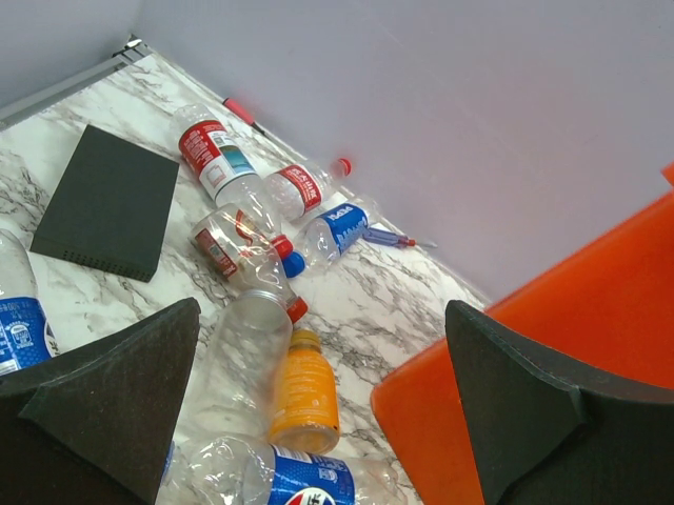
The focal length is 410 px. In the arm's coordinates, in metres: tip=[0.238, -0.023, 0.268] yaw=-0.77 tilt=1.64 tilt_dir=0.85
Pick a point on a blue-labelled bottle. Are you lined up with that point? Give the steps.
Blue-labelled bottle: pixel (26, 339)
Where the gripper would land if lowered vertically: (115, 484)
Offset right in the picture ≈ -0.092 m
Offset up in the picture ≈ 0.053 m
Picture right, in the arm's axes = (cos(yaw), sin(yaw)) = (cos(-0.77), sin(-0.77)) = (0.718, -0.696)
Picture up, in the arm's axes = (-sin(yaw), cos(yaw)) = (0.696, 0.718)
Move = offset right × picture right + offset up × picture up = -0.092 × (0.718, -0.696) + 0.053 × (0.696, 0.718) = (-0.029, 0.102) m
Target = tip + move = (0.238, -0.023) + (-0.029, 0.102) = (0.209, 0.079) m
Distance to move = √((-0.029)² + 0.102²) = 0.106 m
Lined up (within 0.02 m)? 0.106 ≥ 0.02, so no
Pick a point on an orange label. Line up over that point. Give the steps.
Orange label: pixel (308, 395)
Where the gripper would land if lowered vertically: (115, 484)
Offset right in the picture ≈ 0.123 m
Offset up in the picture ≈ 0.082 m
Picture right, in the arm's axes = (cos(yaw), sin(yaw)) = (cos(-0.77), sin(-0.77)) = (0.718, -0.696)
Picture up, in the arm's axes = (-sin(yaw), cos(yaw)) = (0.696, 0.718)
Move = offset right × picture right + offset up × picture up = 0.123 × (0.718, -0.696) + 0.082 × (0.696, 0.718) = (0.145, -0.027) m
Target = tip + move = (0.238, -0.023) + (0.145, -0.027) = (0.383, -0.050) m
Distance to move = √(0.145² + (-0.027)²) = 0.147 m
Lined up before moving (within 0.02 m)? 0.147 ≥ 0.02, so no
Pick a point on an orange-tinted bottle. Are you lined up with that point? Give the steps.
Orange-tinted bottle: pixel (305, 425)
Where the gripper would land if lowered vertically: (115, 484)
Offset right in the picture ≈ 0.122 m
Offset up in the picture ≈ 0.053 m
Picture right, in the arm's axes = (cos(yaw), sin(yaw)) = (cos(-0.77), sin(-0.77)) = (0.718, -0.696)
Picture up, in the arm's axes = (-sin(yaw), cos(yaw)) = (0.696, 0.718)
Move = offset right × picture right + offset up × picture up = 0.122 × (0.718, -0.696) + 0.053 × (0.696, 0.718) = (0.124, -0.047) m
Target = tip + move = (0.238, -0.023) + (0.124, -0.047) = (0.362, -0.070) m
Distance to move = √(0.124² + (-0.047)²) = 0.133 m
Lined up (within 0.02 m)? 0.133 ≥ 0.02, so no
